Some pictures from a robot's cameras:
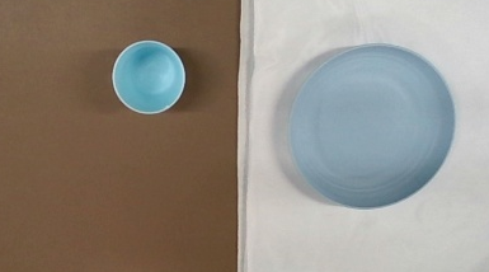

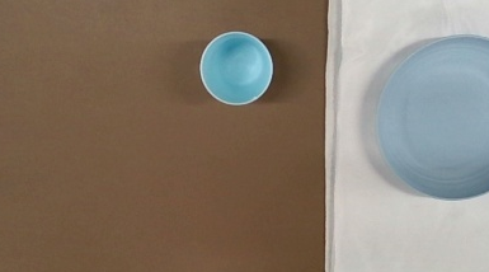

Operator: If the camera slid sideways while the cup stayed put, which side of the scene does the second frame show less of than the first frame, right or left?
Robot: Right.
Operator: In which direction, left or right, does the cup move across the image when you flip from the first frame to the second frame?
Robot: Right.
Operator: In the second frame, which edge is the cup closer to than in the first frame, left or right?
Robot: Right.
